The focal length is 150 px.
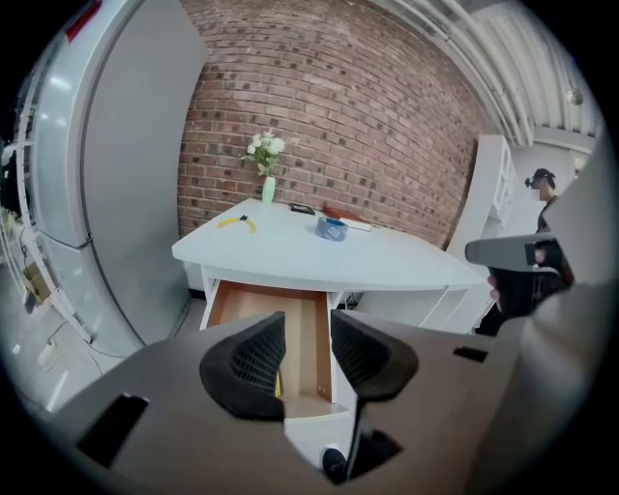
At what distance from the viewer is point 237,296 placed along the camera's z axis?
387mm

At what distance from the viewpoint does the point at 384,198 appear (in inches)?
32.81

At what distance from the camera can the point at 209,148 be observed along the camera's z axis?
0.540 metres

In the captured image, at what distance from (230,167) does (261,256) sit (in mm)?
615

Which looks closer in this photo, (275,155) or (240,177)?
(275,155)

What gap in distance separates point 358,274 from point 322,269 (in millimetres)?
70

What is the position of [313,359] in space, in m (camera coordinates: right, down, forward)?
(0.016, 0.308, 0.332)

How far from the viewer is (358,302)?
1039 millimetres

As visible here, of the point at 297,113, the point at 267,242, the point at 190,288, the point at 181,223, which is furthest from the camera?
the point at 190,288

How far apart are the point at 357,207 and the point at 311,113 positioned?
56.0cm

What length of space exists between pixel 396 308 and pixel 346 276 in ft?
2.186

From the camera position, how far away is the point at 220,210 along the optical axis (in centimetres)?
67.7

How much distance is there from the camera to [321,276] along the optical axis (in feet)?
0.758

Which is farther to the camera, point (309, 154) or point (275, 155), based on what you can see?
point (309, 154)

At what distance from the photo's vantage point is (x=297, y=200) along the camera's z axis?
743 millimetres

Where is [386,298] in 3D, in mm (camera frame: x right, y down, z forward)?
(461, 316, 770)

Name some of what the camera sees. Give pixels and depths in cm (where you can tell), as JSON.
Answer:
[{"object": "screwdriver", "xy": [280, 384]}, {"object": "drawer", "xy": [254, 302], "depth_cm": 39.3}]

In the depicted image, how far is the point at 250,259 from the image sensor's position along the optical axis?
21.5cm
